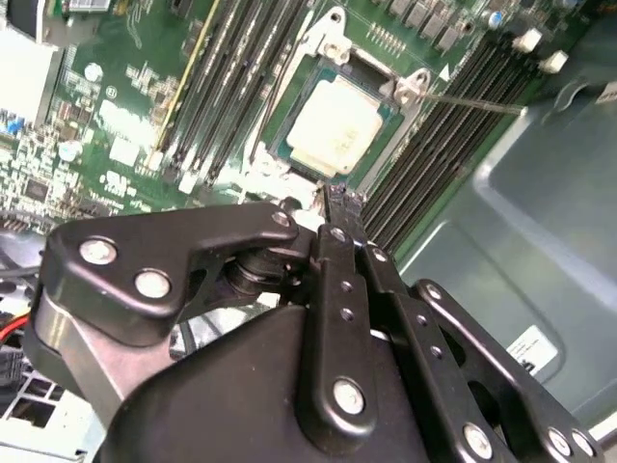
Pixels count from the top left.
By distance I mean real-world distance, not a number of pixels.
distance from pixel 362,340 to pixel 147,159 is roughly 16cm
Looking at pixel 147,159 and pixel 416,411, the camera sits closer to pixel 416,411.
The estimated depth of pixel 157,84 from the camera is 20cm.
The camera sees pixel 249,389 at a depth of 6cm.
From the viewpoint of this photo, pixel 374,170 is 23cm away.
